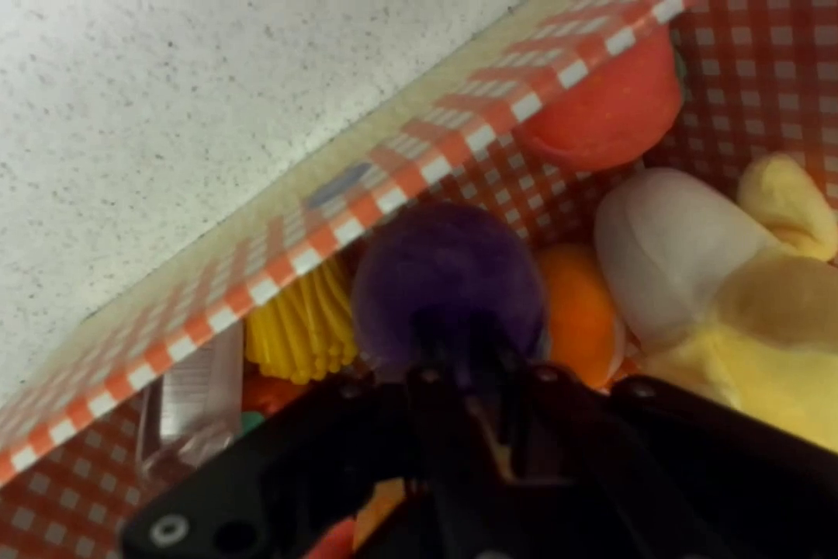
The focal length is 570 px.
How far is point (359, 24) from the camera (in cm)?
18.6
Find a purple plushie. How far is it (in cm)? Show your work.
Location: (448, 261)
Endpoints: (351, 301), (536, 271)
Size in the image = sqrt((536 - 351)^2 + (301 - 271)^2) = 187 px
True size ≈ 5.8 cm
Depth = focal length * true size / size in the image = 570 * 5.8 / 187 = 17.7 cm
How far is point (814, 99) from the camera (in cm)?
17.5
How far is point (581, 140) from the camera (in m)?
0.20
